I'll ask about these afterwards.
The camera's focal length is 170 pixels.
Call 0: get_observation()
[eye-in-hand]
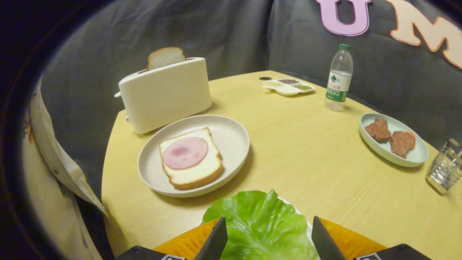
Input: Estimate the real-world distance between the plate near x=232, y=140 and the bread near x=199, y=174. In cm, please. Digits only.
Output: 10.6
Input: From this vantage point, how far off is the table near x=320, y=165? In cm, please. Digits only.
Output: 24.9
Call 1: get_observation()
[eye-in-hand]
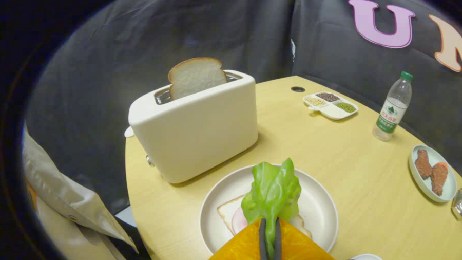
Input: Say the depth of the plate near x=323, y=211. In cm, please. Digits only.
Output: 19.8
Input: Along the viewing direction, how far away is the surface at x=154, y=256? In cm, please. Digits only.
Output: 18.9
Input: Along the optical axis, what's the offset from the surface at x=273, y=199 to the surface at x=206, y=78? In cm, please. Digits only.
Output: 13.4
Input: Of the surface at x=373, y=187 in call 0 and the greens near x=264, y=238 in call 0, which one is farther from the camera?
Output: surface at x=373, y=187 in call 0
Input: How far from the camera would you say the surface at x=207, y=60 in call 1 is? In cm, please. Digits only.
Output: 25.3
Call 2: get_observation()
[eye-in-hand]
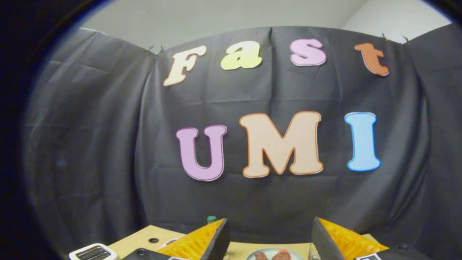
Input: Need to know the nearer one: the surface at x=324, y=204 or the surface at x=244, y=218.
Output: surface at x=324, y=204
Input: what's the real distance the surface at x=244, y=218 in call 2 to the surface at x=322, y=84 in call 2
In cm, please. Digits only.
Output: 83.2
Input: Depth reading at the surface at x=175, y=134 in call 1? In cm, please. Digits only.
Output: 24.6
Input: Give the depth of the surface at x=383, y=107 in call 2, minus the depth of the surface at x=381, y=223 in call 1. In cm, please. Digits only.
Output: 42.0
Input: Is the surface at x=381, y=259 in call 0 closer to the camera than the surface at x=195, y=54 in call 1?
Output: yes
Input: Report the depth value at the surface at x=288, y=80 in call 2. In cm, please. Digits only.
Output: 74.5
